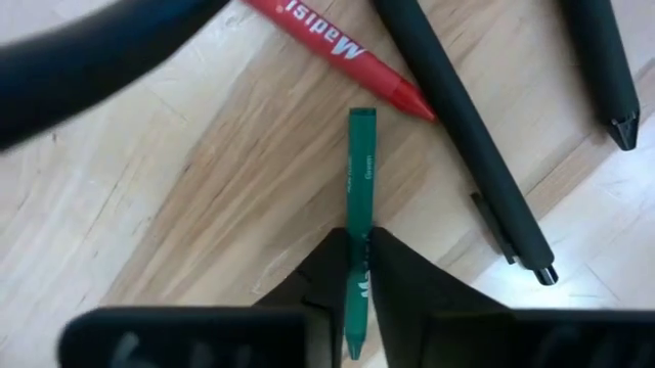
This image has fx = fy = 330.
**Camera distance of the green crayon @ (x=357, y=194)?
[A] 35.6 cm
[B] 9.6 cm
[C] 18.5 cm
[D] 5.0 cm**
B

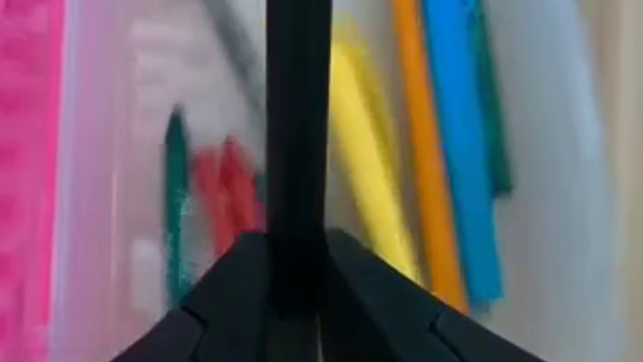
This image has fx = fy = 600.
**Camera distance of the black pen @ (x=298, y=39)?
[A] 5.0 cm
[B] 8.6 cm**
B

